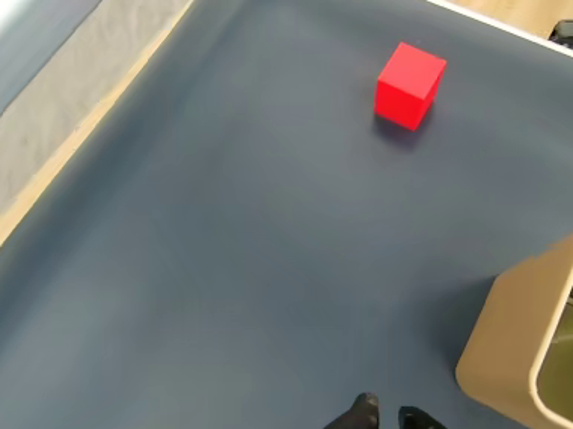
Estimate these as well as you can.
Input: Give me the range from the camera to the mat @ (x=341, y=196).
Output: 223 millimetres.
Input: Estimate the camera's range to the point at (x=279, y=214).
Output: 224 millimetres.
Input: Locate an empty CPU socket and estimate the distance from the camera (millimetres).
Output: Empty CPU socket not found.
